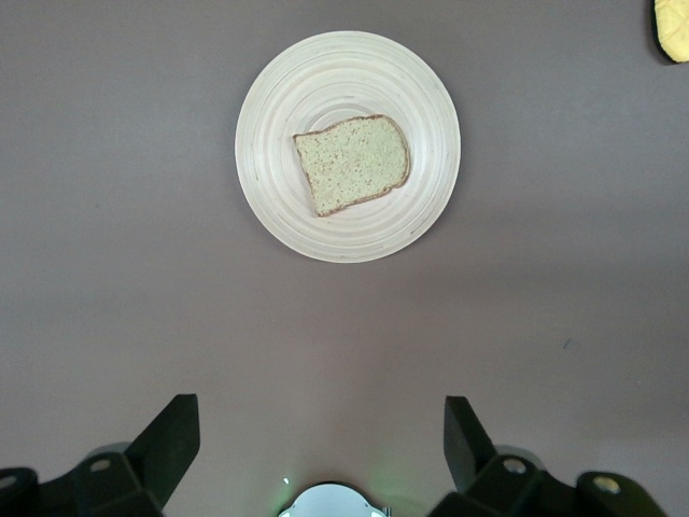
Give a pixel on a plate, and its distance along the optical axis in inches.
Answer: 280,129, 23 in
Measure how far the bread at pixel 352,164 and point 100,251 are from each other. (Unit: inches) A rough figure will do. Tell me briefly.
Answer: Straight-line distance, the bread at pixel 352,164 to point 100,251: 16 in.
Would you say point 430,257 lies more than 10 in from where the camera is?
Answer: yes
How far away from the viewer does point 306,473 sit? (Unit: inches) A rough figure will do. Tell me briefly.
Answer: From the lens, point 306,473 is about 28 in away.
